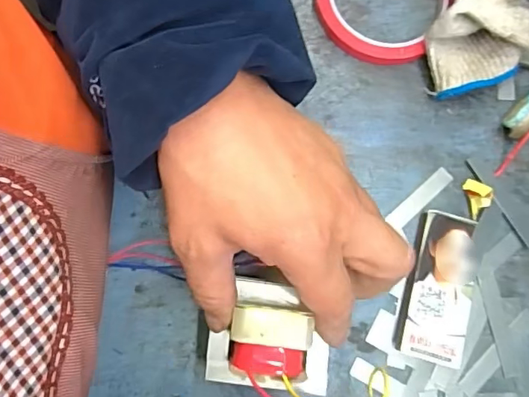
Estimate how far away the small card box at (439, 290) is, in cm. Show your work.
Opposite edges: (454, 215), (424, 361)
True span ≈ 9.3 cm
Span in the image = √((454 - 424)² + (361 - 215)²) = 149 px
Focal length ≈ 510 px
Depth = focal length · true span / span in the image = 510 · 9.3 / 149 = 31.8 cm
